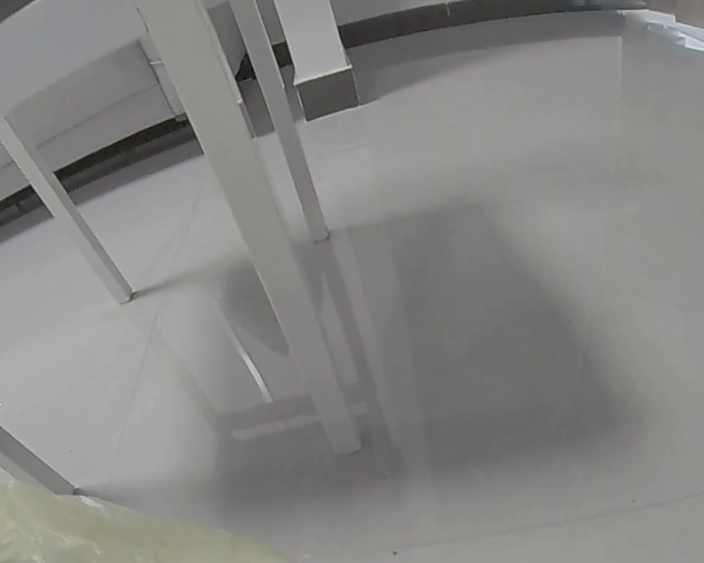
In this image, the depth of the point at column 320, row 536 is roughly 337 millimetres.
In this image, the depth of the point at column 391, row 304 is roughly 550 millimetres.
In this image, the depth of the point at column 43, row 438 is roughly 501 millimetres.
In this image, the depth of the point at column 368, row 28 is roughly 1706 millimetres.
